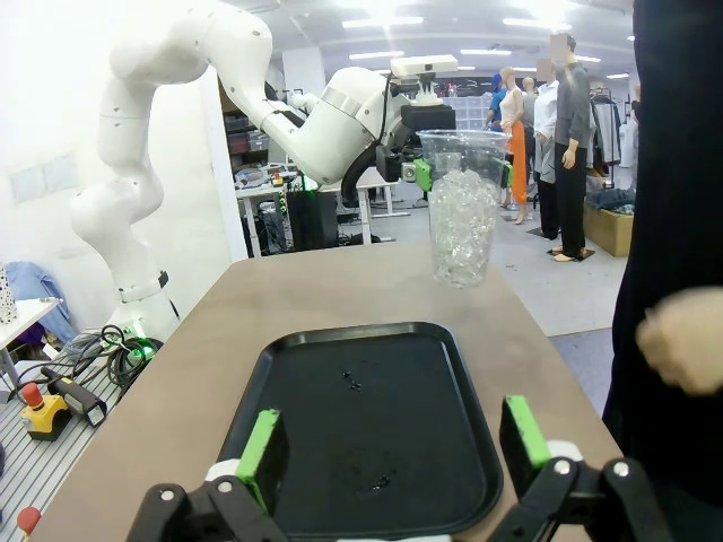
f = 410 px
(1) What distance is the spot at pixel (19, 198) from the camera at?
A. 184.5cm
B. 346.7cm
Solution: A. 184.5cm
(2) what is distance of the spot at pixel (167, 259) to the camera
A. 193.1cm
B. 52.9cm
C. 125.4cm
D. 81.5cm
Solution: A. 193.1cm
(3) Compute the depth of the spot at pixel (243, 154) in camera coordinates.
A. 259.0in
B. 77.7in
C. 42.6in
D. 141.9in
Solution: A. 259.0in
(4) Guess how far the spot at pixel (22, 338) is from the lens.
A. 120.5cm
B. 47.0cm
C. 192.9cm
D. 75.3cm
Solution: C. 192.9cm
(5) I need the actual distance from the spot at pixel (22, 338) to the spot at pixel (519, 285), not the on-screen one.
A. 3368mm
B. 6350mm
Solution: A. 3368mm
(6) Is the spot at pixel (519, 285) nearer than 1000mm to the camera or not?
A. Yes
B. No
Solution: B. No
